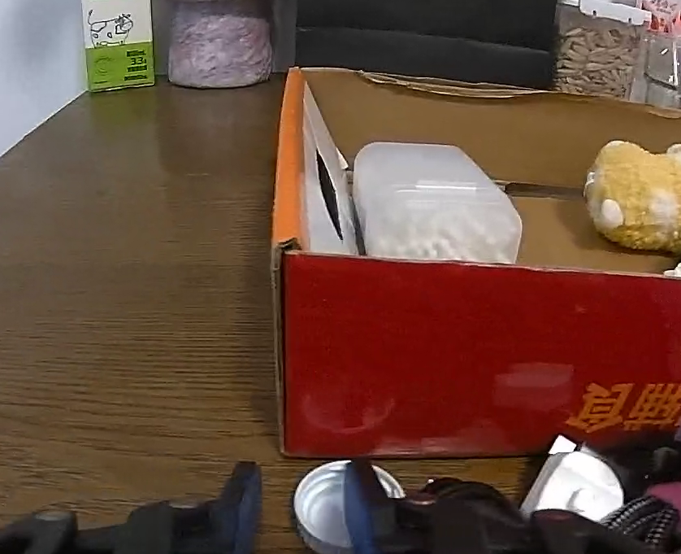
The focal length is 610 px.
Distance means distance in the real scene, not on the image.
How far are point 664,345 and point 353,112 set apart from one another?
24.1 cm

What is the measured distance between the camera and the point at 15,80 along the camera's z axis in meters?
0.68

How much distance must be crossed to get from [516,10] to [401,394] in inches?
20.05

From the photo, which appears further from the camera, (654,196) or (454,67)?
(454,67)

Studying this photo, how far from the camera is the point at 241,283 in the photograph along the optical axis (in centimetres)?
27.0

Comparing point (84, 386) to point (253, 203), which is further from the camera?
point (253, 203)

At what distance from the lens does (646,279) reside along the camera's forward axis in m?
0.14

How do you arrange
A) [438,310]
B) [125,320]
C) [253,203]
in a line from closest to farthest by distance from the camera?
[438,310] → [125,320] → [253,203]

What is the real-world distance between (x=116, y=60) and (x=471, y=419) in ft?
1.83

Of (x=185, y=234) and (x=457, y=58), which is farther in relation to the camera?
(x=457, y=58)

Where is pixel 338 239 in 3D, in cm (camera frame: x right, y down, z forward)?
(-0.1, -1.4, 22.1)

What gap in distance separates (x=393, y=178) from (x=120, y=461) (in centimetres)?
16.5

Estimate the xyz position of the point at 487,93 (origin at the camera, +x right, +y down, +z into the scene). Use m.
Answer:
(0.089, -0.111, 0.348)

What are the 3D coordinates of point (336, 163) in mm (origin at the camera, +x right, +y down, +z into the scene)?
(-2, -63, 335)

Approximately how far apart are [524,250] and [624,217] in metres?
0.06

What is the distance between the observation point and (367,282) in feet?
0.47

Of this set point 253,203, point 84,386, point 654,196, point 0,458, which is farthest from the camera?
point 253,203

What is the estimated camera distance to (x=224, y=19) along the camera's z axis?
55.7 cm

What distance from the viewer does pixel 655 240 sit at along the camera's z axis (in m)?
0.30

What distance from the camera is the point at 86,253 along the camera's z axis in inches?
11.40

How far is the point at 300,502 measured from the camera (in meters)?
0.16

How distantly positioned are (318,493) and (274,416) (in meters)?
0.04

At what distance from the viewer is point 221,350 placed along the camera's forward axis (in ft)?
0.75
